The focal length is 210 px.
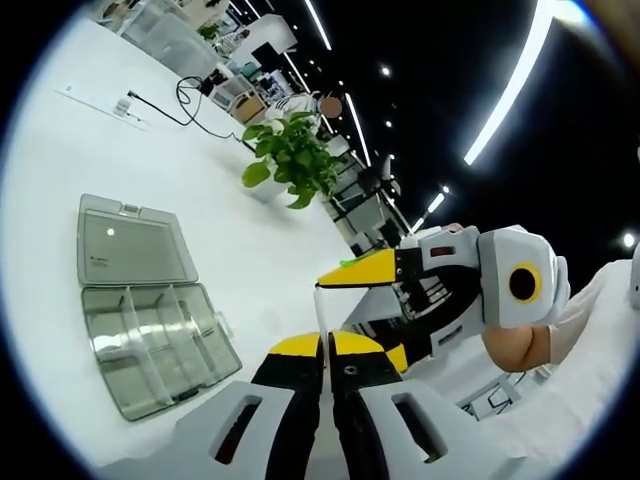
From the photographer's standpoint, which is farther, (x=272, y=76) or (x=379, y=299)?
(x=272, y=76)

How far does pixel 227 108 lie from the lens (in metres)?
2.33

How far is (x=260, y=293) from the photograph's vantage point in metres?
0.40

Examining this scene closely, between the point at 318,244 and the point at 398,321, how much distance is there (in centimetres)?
229.9

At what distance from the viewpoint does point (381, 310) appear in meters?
1.12

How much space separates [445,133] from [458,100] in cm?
79.3

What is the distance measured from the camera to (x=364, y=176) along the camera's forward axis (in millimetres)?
2048

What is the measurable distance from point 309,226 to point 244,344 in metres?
0.81

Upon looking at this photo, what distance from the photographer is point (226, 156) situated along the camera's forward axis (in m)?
0.64

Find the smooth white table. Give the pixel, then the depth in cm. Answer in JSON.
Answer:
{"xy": [271, 260], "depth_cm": 52.7}

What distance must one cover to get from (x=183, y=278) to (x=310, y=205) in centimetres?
122.5

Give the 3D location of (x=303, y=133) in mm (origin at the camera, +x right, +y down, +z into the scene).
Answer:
(-67, -333, 606)

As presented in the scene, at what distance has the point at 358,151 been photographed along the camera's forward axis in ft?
18.18

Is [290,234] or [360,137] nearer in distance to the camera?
[290,234]

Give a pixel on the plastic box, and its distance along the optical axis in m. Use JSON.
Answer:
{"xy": [161, 350], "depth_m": 0.156}

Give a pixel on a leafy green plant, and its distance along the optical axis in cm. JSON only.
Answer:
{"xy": [291, 161], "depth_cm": 59.4}

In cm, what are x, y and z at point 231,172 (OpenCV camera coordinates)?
(-29.8, -21.3, 60.5)

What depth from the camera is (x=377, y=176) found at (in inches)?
79.59

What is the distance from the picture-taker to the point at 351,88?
4.09 metres
